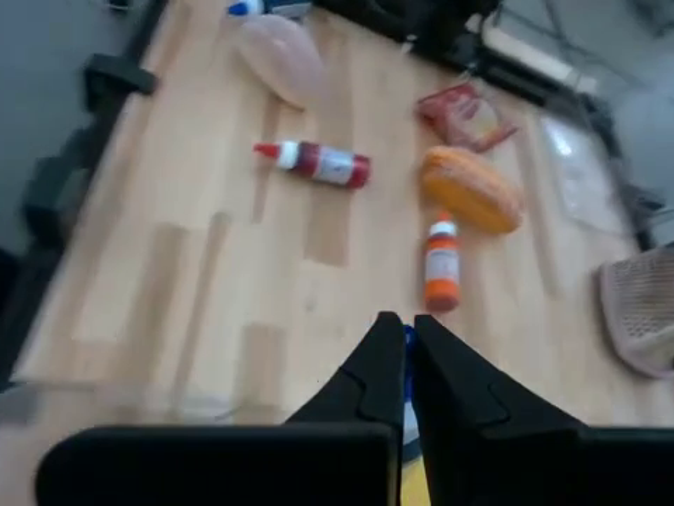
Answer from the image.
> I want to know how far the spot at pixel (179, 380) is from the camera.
Approximately 13.6 inches
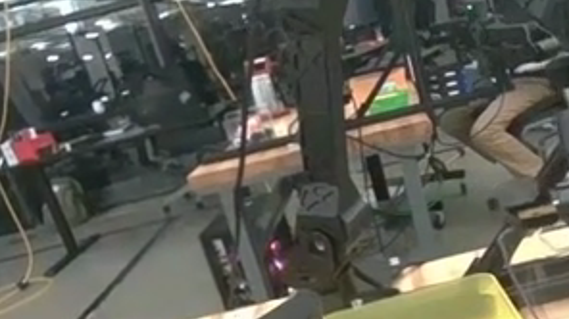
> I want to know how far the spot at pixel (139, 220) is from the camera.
Approximately 197.2 inches
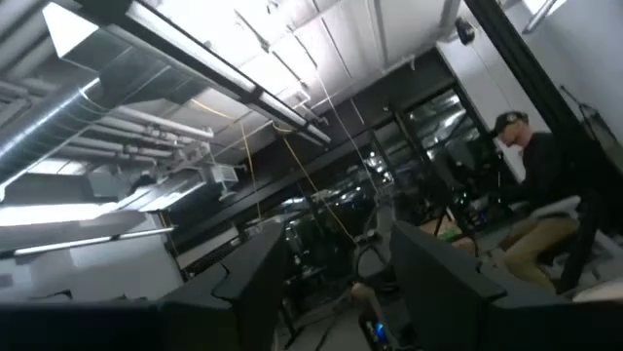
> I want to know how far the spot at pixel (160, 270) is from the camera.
Approximately 196.8 inches
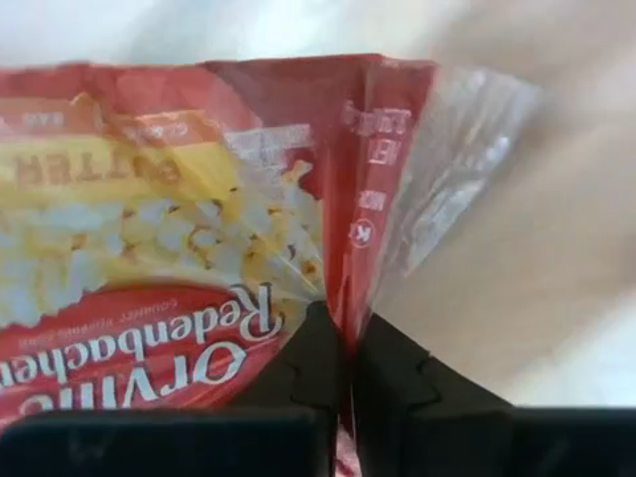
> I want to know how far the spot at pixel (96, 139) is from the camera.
Approximately 4.2 inches
